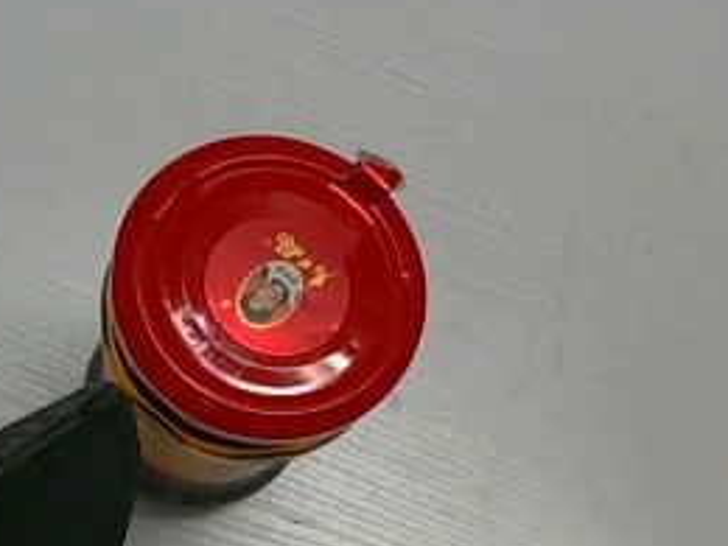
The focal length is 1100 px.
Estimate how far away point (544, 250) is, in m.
0.410
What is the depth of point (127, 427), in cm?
14.9
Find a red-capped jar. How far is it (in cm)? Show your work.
Location: (267, 284)
Edge pixels: (105, 298), (419, 343)
Apparent size = sqrt((419 - 105)^2 + (343 - 298)^2) = 317 px
Physical size ≈ 6.4 cm
Depth = focal length * physical size / apparent size = 1100 * 6.4 / 317 = 22.2 cm
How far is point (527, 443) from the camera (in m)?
0.384
